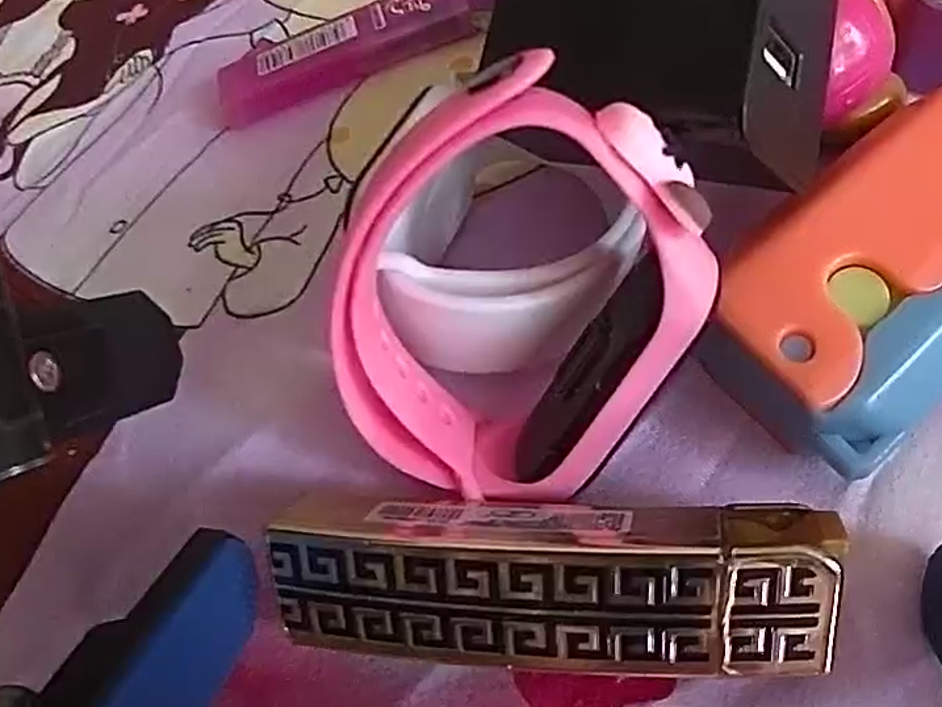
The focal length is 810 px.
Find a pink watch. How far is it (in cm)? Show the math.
Location: (551, 450)
Edges: (368, 176), (656, 391)
Span in pixels = √((656 - 368)² + (391 - 176)²) = 359 px
Real span ≈ 4.9 cm
Distance from the camera = focal length · real span / span in pixels = 810 · 4.9 / 359 = 11.1 cm
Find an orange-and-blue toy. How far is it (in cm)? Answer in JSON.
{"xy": [871, 289], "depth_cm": 12.0}
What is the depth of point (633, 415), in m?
0.12
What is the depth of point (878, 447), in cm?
11.5
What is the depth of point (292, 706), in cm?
11.1
